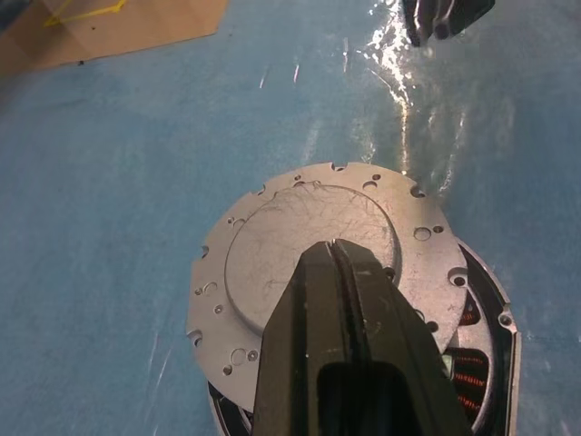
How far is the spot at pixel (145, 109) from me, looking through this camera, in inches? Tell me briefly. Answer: From the viewpoint of this photo, the spot at pixel (145, 109) is 9.9 in away.
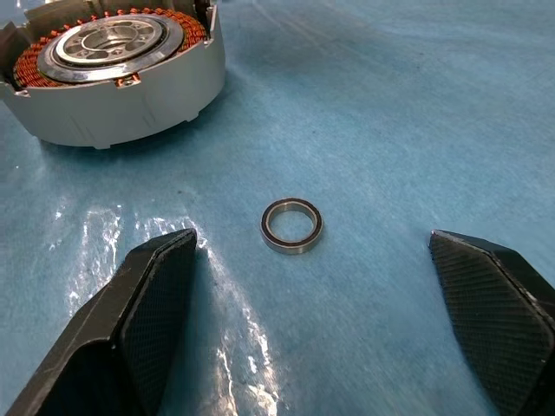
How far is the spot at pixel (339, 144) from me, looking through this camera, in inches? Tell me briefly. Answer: From the viewpoint of this photo, the spot at pixel (339, 144) is 5.3 in away.
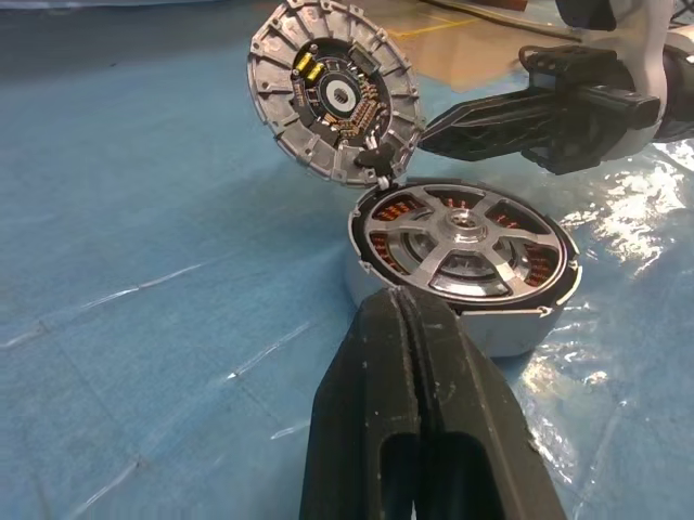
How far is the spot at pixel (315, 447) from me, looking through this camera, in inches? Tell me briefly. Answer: From the viewpoint of this photo, the spot at pixel (315, 447) is 2.4 in away.
